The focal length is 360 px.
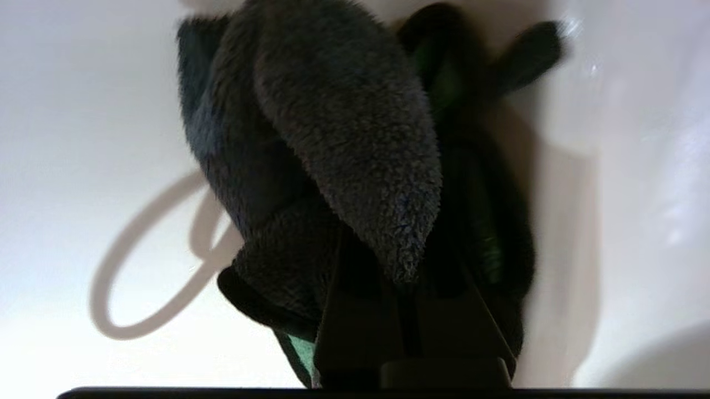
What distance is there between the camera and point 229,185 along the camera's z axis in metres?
0.123

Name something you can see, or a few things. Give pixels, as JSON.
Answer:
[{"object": "towel", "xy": [344, 139]}]

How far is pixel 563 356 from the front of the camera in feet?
0.792

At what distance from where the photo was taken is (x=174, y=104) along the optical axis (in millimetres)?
132
